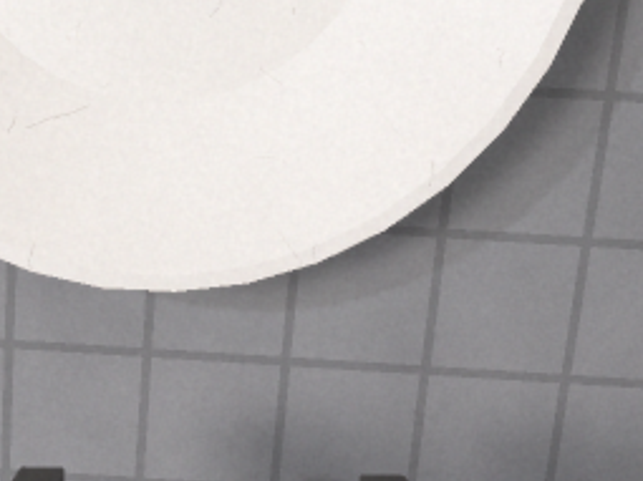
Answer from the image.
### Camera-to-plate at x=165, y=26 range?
Close to 7.8 inches.

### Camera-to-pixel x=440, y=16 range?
Close to 7.8 inches.

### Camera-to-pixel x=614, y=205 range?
Close to 8.7 inches.

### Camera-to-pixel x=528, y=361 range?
Close to 8.9 inches.

